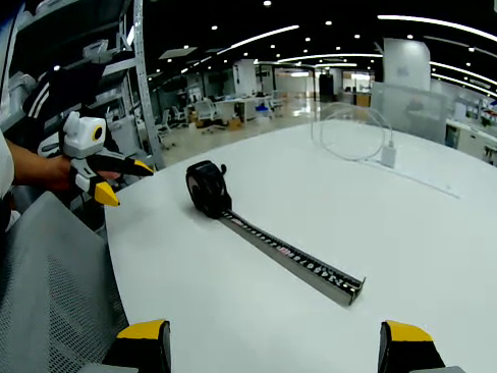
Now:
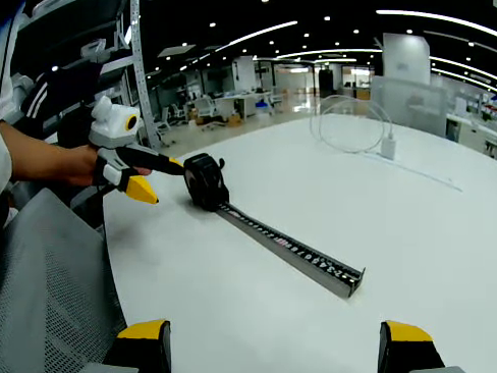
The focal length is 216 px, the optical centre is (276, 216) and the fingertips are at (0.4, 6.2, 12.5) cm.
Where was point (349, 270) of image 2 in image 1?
[350, 279]
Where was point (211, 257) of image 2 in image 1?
[214, 264]
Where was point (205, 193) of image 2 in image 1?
[208, 200]
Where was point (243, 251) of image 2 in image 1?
[245, 257]
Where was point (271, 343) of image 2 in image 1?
[270, 346]
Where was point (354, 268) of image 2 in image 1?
[355, 277]
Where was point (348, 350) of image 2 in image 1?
[348, 355]
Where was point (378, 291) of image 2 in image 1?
[377, 299]
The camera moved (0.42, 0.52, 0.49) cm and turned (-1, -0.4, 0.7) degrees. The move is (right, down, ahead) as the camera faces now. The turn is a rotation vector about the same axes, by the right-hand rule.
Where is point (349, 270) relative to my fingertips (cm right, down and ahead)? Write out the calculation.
Match in image 1: (350, 279)
Lens distortion: small
With the camera's turn undone = (350, 279) rotated by (1, 0.4, -0.7) degrees = (352, 274)
Parallax in y = 274 − 270 = 4 px, too small to triangulate
Depth ≈ 20.1 cm
Right of the camera ≈ 7.3 cm
Down from the camera ≈ 5.3 cm
From the fingertips = (right, down, depth) − fingertips = (7.3, 5.3, 20.1) − (0.4, 6.2, 12.5) = (6.9, -0.9, 7.6) cm
Between the fingers? no
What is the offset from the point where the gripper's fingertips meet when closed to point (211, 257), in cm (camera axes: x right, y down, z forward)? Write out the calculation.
Match in image 1: (214, 264)
Lens distortion: small
With the camera's turn undone = (214, 264) rotated by (1, 0.4, -0.7) degrees = (216, 261)
Parallax in x = 216 − 211 = 5 px, too small to triangulate
Depth ≈ 25.0 cm
Right of the camera ≈ -7.9 cm
Down from the camera ≈ 4.9 cm
From the fingertips = (right, down, depth) − fingertips = (-7.9, 4.9, 25.0) − (0.4, 6.2, 12.5) = (-8.3, -1.3, 12.5) cm
Between the fingers? no
